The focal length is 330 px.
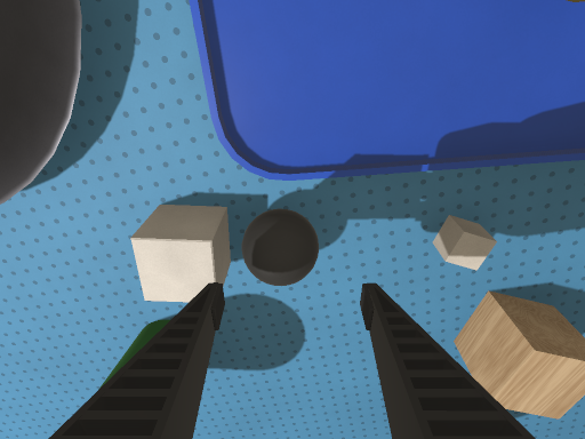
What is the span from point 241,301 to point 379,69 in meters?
0.167

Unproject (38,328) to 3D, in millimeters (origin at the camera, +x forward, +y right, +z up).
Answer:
(247, -190, -81)

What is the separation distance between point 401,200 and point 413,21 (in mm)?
91

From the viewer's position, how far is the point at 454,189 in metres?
0.191

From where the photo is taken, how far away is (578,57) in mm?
156

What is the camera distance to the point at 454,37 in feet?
0.501

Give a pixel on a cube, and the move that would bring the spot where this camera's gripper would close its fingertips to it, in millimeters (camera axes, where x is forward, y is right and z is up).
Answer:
[182, 250], offset (16, -55, 18)

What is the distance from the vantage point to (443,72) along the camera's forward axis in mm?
160

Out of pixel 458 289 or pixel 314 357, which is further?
pixel 314 357

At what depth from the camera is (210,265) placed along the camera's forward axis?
16.9 cm

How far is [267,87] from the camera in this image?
0.164 metres

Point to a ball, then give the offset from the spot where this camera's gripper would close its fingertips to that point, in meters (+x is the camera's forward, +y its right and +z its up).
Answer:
[280, 247], offset (0.014, -0.006, 0.019)

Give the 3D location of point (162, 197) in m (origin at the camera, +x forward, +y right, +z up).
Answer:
(0.196, -0.077, 0.013)

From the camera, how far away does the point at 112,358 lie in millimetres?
261

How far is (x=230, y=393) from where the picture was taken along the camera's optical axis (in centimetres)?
27.9

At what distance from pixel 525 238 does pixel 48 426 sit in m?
0.422

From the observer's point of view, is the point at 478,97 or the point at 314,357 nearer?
the point at 478,97

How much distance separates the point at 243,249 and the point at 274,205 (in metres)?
0.036

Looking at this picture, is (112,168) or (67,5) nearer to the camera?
(67,5)
